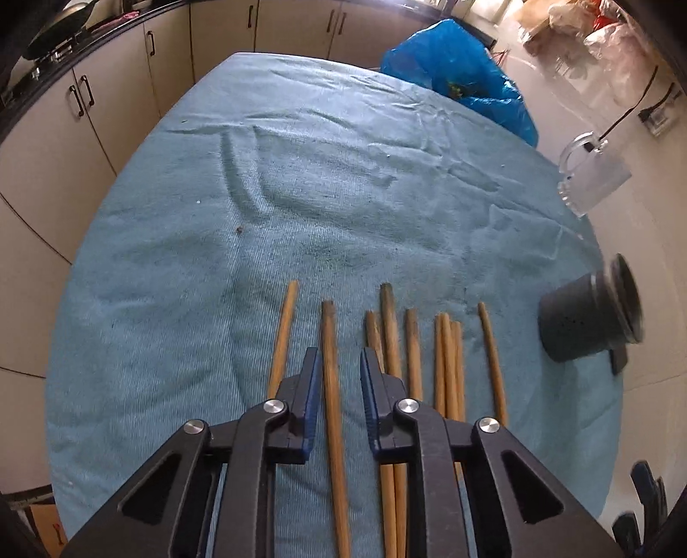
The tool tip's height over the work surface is 2.1 centimetres.
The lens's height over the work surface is 15.2 centimetres.
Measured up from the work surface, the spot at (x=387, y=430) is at 7.5 centimetres.
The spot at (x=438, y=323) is 0.0 centimetres above the work surface.
